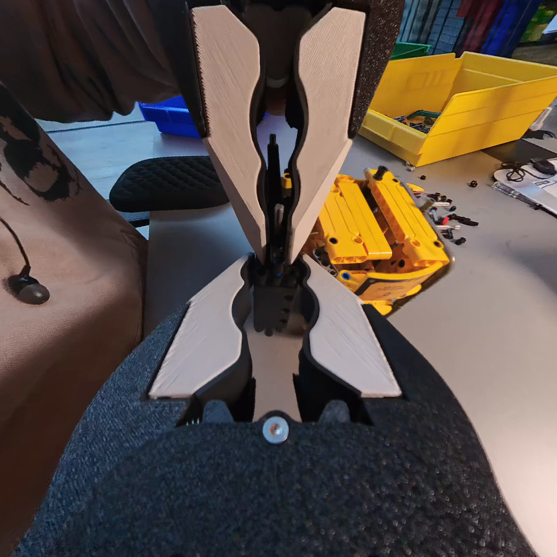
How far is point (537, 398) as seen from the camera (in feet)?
0.56

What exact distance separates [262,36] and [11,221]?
0.17 meters

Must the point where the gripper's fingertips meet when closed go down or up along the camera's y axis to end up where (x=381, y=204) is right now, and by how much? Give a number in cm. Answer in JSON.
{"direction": "up", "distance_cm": 3.8}

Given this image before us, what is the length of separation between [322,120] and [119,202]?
325 mm

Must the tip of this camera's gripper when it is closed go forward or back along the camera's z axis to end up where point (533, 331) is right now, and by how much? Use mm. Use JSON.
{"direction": "forward", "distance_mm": 53}

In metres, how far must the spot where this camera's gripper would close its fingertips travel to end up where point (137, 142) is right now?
2.72

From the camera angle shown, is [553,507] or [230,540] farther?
[553,507]

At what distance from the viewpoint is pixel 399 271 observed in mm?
147

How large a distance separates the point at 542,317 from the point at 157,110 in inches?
24.77

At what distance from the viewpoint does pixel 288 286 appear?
0.13m

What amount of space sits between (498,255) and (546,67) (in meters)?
0.41

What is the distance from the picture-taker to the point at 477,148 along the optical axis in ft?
1.38

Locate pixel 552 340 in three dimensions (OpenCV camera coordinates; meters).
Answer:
(0.234, 0.053, 0.200)

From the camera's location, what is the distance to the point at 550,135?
464mm

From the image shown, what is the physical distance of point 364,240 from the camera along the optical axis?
0.473 feet

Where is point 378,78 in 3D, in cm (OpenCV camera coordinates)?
(4.0, -7.9, 9.3)

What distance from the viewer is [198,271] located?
0.25 metres

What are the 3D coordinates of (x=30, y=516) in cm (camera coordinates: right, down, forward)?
(-13.2, 12.7, 12.5)

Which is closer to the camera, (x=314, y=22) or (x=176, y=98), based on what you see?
(x=314, y=22)

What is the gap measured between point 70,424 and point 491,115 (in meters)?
0.62

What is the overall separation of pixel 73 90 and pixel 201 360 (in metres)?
0.31

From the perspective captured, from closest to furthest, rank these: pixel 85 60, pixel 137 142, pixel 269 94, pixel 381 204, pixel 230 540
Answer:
pixel 230 540
pixel 269 94
pixel 381 204
pixel 85 60
pixel 137 142

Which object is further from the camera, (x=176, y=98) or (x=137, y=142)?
(x=137, y=142)

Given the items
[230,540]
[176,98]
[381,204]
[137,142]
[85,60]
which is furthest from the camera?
[137,142]

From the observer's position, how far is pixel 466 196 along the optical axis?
0.34 meters

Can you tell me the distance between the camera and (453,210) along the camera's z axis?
313mm

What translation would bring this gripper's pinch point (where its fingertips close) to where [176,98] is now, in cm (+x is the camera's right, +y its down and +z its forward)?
(-22.7, -38.6, 36.7)
